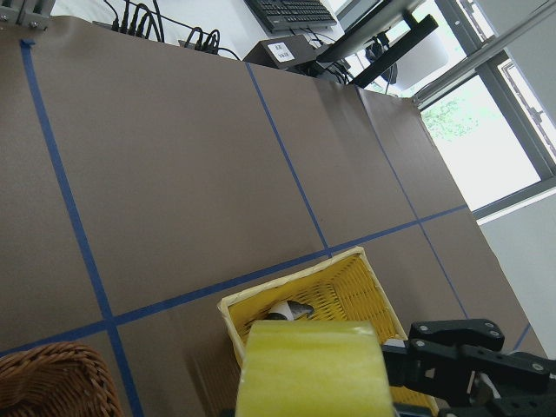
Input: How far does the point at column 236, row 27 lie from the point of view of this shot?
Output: 101.5 centimeters
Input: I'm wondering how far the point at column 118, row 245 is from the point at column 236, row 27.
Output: 75.7 centimeters
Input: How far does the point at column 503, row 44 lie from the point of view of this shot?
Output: 123.0 centimeters
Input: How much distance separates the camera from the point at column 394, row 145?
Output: 110.6 centimeters
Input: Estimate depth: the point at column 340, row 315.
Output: 63.5 centimeters
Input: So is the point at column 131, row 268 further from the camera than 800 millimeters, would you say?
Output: nope
